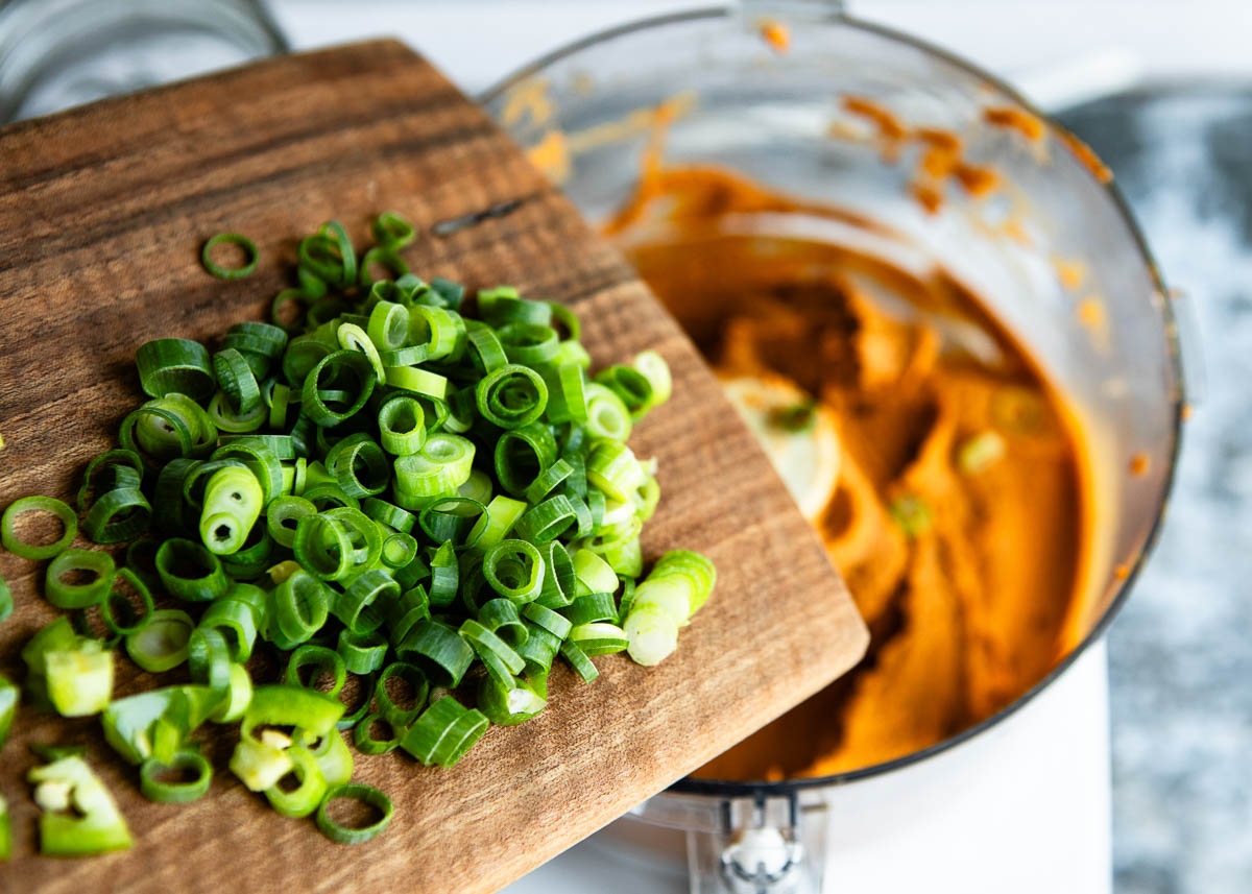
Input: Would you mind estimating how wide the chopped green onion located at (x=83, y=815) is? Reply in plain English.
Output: roughly 13 millimeters
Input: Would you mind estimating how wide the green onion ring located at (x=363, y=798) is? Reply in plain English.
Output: roughly 12 millimeters
